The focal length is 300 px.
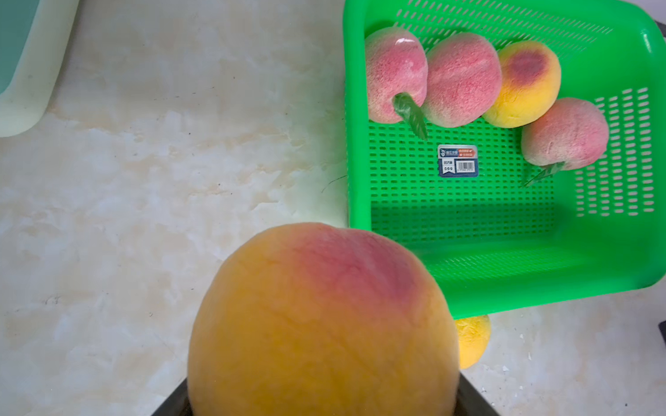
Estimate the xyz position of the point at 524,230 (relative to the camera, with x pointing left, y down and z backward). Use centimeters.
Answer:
(-23.0, 2.6, -37.3)

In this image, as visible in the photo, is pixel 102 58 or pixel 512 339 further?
pixel 512 339

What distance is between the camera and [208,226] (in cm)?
25.8

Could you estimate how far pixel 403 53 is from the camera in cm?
24.3

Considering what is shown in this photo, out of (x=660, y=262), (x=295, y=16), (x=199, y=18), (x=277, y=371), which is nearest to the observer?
(x=277, y=371)

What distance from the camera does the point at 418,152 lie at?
0.326m

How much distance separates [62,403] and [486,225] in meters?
0.428

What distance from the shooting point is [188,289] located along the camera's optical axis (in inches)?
9.84

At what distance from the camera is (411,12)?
268mm

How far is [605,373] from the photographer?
419 mm

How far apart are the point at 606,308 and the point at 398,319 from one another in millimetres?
513

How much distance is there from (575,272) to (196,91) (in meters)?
0.390

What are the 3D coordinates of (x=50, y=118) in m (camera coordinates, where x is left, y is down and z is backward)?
(0.219, -0.065, -0.223)

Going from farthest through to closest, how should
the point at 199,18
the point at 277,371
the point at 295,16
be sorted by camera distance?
the point at 295,16 → the point at 199,18 → the point at 277,371

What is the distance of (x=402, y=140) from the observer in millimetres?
320

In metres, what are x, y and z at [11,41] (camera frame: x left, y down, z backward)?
(0.198, -0.096, -0.177)

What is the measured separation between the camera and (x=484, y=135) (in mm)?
358

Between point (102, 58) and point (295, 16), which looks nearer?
point (102, 58)

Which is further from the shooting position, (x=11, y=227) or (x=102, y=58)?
(x=102, y=58)

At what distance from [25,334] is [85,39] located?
220 mm

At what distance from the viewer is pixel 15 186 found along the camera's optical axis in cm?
21.4

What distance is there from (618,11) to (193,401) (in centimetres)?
43.7

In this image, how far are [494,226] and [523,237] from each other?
0.153 ft
